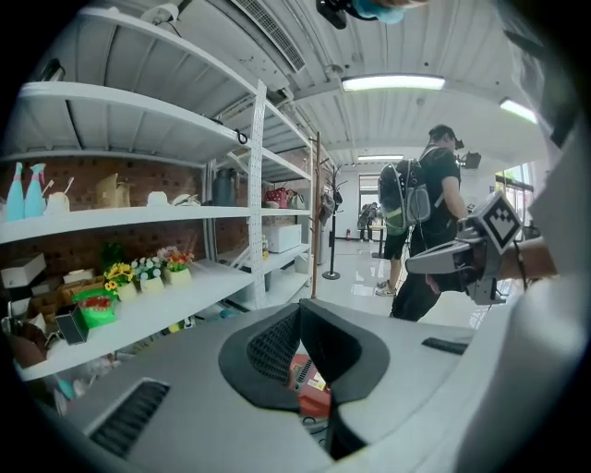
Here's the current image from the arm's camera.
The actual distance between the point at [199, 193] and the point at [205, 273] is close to 0.72 m.
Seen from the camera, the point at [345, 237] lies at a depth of 5.20 m.
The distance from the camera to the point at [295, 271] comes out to 1.95 m.
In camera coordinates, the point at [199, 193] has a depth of 1.04 m.
